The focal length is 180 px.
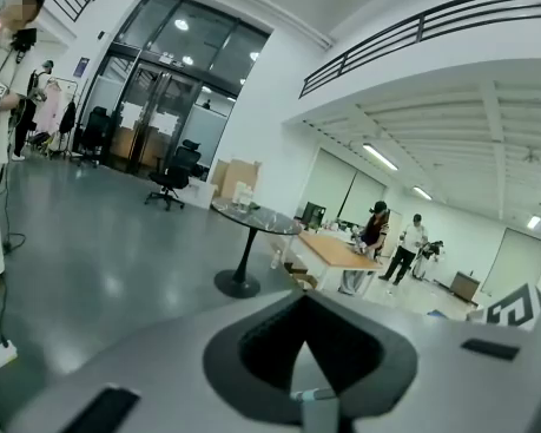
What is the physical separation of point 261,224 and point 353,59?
10.167 ft

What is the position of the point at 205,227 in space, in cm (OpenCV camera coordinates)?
(-102.1, 17.1, 281.4)

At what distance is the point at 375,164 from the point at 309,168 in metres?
2.207

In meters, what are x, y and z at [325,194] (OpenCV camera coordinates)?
(1.597, -0.649, 4.949)

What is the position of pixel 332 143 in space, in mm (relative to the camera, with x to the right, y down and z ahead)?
(1700, -2060, 4495)

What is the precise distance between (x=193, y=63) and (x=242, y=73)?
1.158m

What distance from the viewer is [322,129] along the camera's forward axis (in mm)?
4128

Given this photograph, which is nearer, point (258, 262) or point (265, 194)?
point (258, 262)

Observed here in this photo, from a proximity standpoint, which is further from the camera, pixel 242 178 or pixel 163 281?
pixel 242 178

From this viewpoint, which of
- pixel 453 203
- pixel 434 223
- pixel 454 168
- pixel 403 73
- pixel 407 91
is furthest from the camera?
pixel 434 223

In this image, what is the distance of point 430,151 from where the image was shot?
7.623ft

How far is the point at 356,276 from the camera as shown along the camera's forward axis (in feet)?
7.512

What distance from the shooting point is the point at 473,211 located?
3069mm

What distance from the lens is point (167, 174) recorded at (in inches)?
118.64

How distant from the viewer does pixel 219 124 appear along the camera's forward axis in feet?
12.996

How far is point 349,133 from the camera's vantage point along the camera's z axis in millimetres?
3596

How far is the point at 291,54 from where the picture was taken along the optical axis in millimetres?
3379

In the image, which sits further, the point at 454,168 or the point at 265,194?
the point at 265,194

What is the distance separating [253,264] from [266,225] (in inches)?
45.84

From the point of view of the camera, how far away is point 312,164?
452.1cm

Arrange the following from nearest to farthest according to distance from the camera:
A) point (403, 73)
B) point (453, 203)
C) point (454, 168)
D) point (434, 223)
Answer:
1. point (403, 73)
2. point (454, 168)
3. point (453, 203)
4. point (434, 223)

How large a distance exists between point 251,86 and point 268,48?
1074mm

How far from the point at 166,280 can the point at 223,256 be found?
801 millimetres
